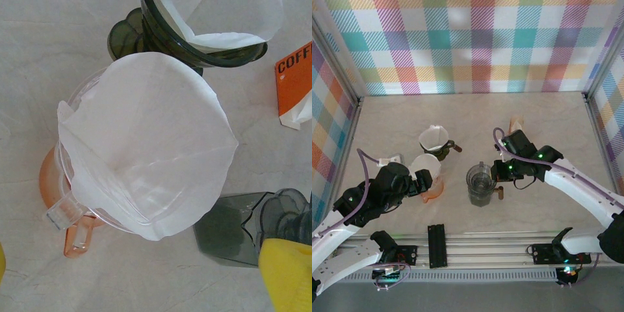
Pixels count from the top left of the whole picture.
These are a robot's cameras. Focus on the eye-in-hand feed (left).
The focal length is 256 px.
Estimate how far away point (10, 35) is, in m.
0.308
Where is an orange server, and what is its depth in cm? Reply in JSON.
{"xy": [49, 185], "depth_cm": 27.6}
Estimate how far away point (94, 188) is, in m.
0.124
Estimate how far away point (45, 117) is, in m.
0.301
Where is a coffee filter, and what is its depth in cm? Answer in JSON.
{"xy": [146, 140], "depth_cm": 18.1}
